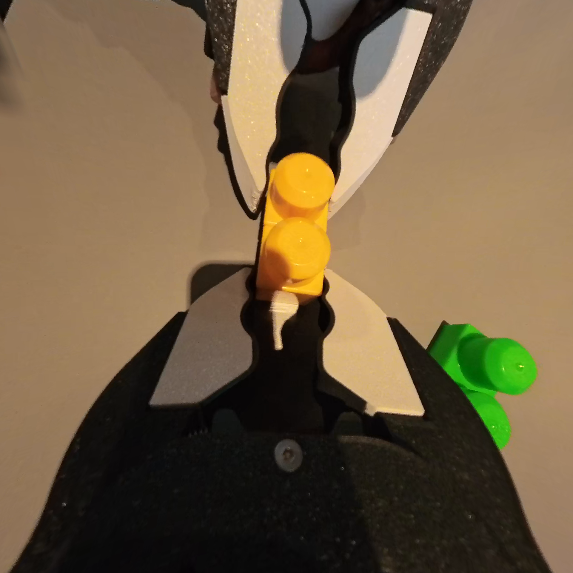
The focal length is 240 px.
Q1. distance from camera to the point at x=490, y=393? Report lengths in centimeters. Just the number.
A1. 13.3

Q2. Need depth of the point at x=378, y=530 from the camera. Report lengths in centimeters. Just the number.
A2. 4.0

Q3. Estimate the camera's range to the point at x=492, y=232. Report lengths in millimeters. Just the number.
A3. 177

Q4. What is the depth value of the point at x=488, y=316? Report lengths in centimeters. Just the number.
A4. 16.3

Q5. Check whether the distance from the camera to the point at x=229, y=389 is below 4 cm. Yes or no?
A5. No

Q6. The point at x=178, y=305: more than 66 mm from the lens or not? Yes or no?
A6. Yes

